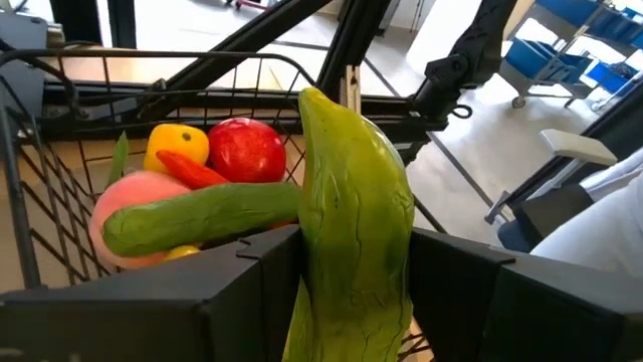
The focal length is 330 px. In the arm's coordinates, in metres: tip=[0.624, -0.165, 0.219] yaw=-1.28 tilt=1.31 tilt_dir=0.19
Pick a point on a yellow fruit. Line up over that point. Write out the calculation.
Yellow fruit: pixel (176, 143)
Spot straight below the gripper: (354, 241)
Error right in the picture ≈ -0.106 m
Error up in the picture ≈ 0.150 m
Picture right, in the arm's axes = (cos(yaw), sin(yaw)) = (cos(-1.28), sin(-1.28)) = (0.287, -0.958)
Picture up, in the arm's axes = (-sin(yaw), cos(yaw)) = (0.958, 0.287)
Move = error right * picture right + error up * picture up = -0.106 * (0.287, -0.958) + 0.150 * (0.958, 0.287) = (0.113, 0.145) m
New position = tip + move = (0.624, -0.165) + (0.113, 0.145) = (0.737, -0.020) m
Length of the move = sqrt(0.113^2 + 0.145^2) = 0.184 m
Lined up before moving (within 0.02 m)? 0.184 >= 0.02, so no
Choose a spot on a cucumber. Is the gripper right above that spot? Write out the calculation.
Cucumber: pixel (202, 215)
Spot straight below the gripper: (354, 241)
Error right in the picture ≈ -0.063 m
Error up in the picture ≈ 0.078 m
Picture right, in the arm's axes = (cos(yaw), sin(yaw)) = (cos(-1.28), sin(-1.28)) = (0.287, -0.958)
Picture up, in the arm's axes = (-sin(yaw), cos(yaw)) = (0.958, 0.287)
Move = error right * picture right + error up * picture up = -0.063 * (0.287, -0.958) + 0.078 * (0.958, 0.287) = (0.057, 0.083) m
New position = tip + move = (0.624, -0.165) + (0.057, 0.083) = (0.681, -0.082) m
Length of the move = sqrt(0.057^2 + 0.083^2) = 0.101 m
Lined up (within 0.02 m)? 0.101 >= 0.02, so no
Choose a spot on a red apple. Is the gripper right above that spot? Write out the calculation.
Red apple: pixel (246, 150)
Spot straight below the gripper: (354, 241)
Error right in the picture ≈ -0.053 m
Error up in the picture ≈ 0.169 m
Picture right, in the arm's axes = (cos(yaw), sin(yaw)) = (cos(-1.28), sin(-1.28)) = (0.287, -0.958)
Picture up, in the arm's axes = (-sin(yaw), cos(yaw)) = (0.958, 0.287)
Move = error right * picture right + error up * picture up = -0.053 * (0.287, -0.958) + 0.169 * (0.958, 0.287) = (0.147, 0.099) m
New position = tip + move = (0.624, -0.165) + (0.147, 0.099) = (0.771, -0.066) m
Length of the move = sqrt(0.147^2 + 0.099^2) = 0.177 m
Lined up (within 0.02 m)? 0.177 >= 0.02, so no
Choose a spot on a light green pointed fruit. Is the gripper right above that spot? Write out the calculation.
Light green pointed fruit: pixel (352, 202)
Spot straight below the gripper: (354, 241)
Error right in the picture ≈ -0.009 m
Error up in the picture ≈ -0.007 m, after correcting for the viewing angle (in raw pixels, the point is above the landing spot)
Picture right, in the arm's axes = (cos(yaw), sin(yaw)) = (cos(-1.28), sin(-1.28)) = (0.287, -0.958)
Picture up, in the arm's axes = (-sin(yaw), cos(yaw)) = (0.958, 0.287)
Move = error right * picture right + error up * picture up = -0.009 * (0.287, -0.958) + (-0.007) * (0.958, 0.287) = (-0.009, 0.007) m
New position = tip + move = (0.624, -0.165) + (-0.009, 0.007) = (0.615, -0.158) m
Length of the move = sqrt((-0.009)^2 + 0.007^2) = 0.011 m
Lined up (within 0.02 m)? 0.011 < 0.02, so yes
